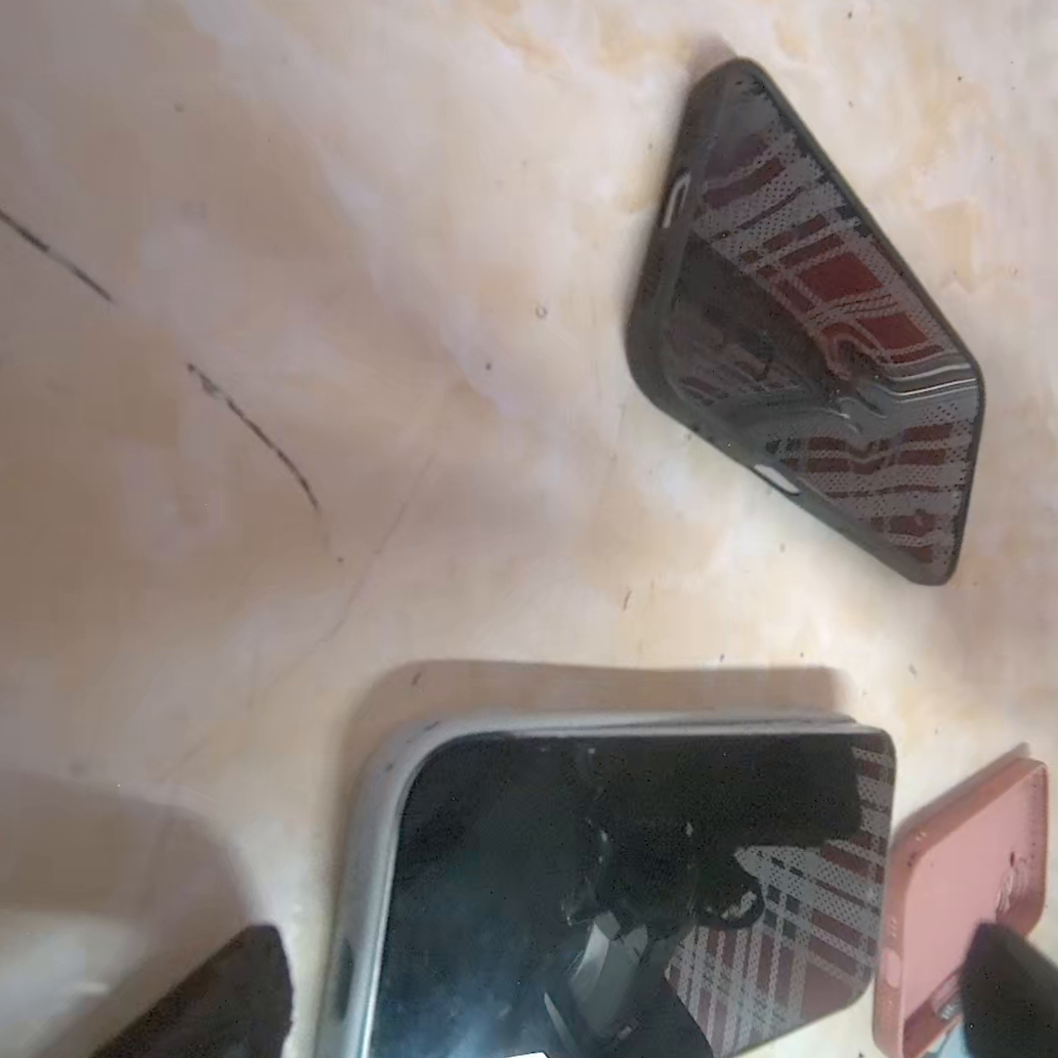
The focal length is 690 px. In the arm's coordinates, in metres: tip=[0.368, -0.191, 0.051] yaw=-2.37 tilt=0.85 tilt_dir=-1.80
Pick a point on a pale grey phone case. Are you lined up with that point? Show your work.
Pale grey phone case: pixel (361, 925)
Spot straight below the gripper: (498, 896)
Gap right in the image ~ -0.021 m
Gap up in the image ~ 0.001 m
Image right, in the arm's axes = (cos(yaw), sin(yaw)) = (cos(-2.37), sin(-2.37)) = (-0.717, -0.697)
Image up, in the arm's axes = (-sin(yaw), cos(yaw)) = (0.697, -0.717)
Move = gap right * image right + gap up * image up = -0.021 * (-0.717, -0.697) + 0.001 * (0.697, -0.717) = (0.016, 0.014) m
New position = tip + move = (0.368, -0.191) + (0.016, 0.014) = (0.384, -0.177) m
Length of the move = sqrt(0.016**2 + 0.014**2) = 0.021 m
Lined up (within 0.02 m)? 0.021 >= 0.02, so no
